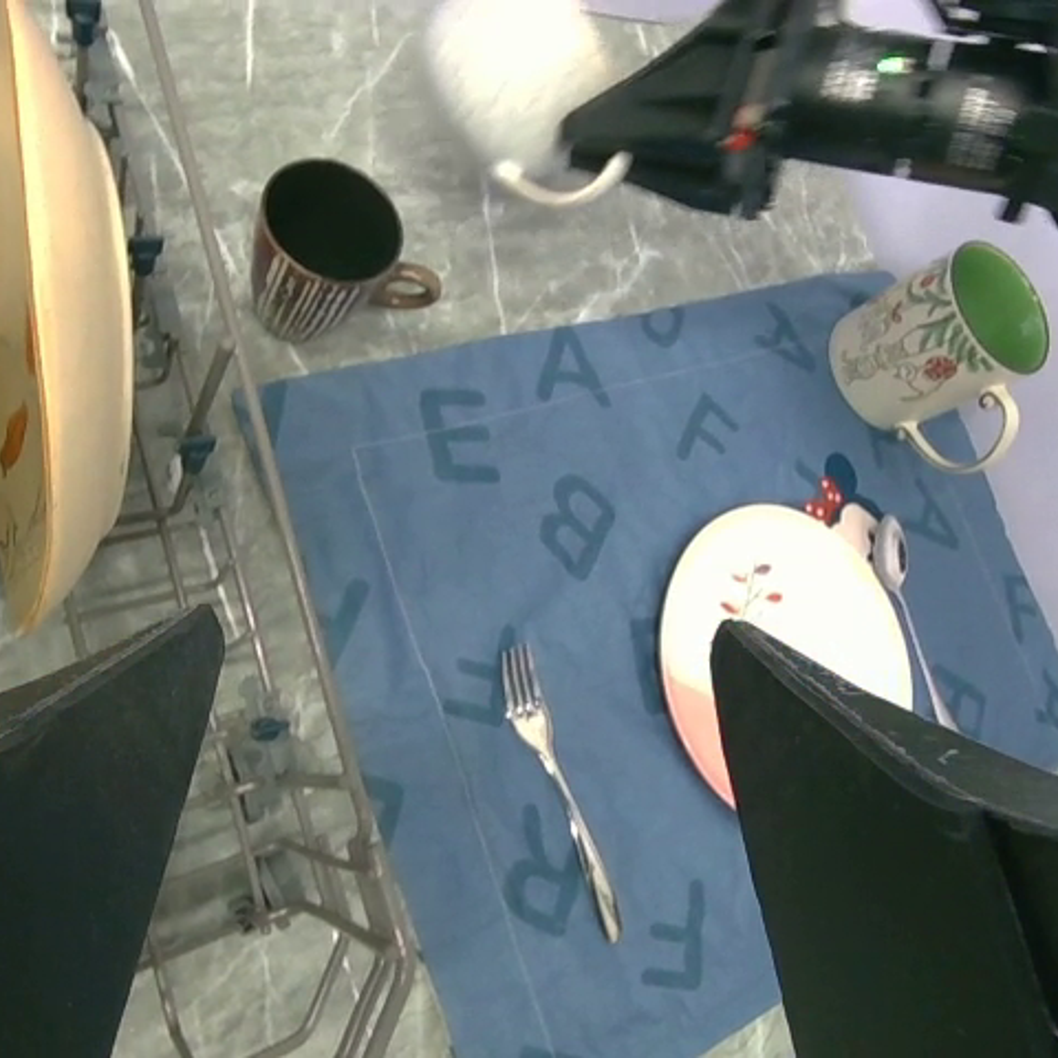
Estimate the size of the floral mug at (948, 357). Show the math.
Actual span ≈ 13.8 cm
Endpoints: (901, 283), (1006, 448)
Span in pixels = √((1006 − 901)² + (448 − 283)²) = 196 px
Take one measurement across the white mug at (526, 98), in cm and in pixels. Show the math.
Actual span ≈ 8.2 cm
Endpoints: (448, 115), (614, 80)
Span in pixels = √((614 − 448)² + (115 − 80)²) = 170 px
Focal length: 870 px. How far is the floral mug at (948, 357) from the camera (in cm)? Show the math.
Distance from the camera = focal length × actual span / span in pixels = 870 × 13.8 / 196 = 61.3 cm
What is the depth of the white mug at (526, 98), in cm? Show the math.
Distance from the camera = focal length × actual span / span in pixels = 870 × 8.2 / 170 = 42.0 cm
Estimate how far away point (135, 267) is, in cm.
33.3
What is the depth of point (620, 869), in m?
0.469
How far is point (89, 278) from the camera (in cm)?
21.2
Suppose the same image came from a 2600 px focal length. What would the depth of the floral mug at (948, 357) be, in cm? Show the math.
Distance from the camera = focal length × actual span / span in pixels = 2600 × 13.8 / 196 = 183.1 cm
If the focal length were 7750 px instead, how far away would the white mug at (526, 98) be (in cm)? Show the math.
Distance from the camera = focal length × actual span / span in pixels = 7750 × 8.2 / 170 = 373.8 cm
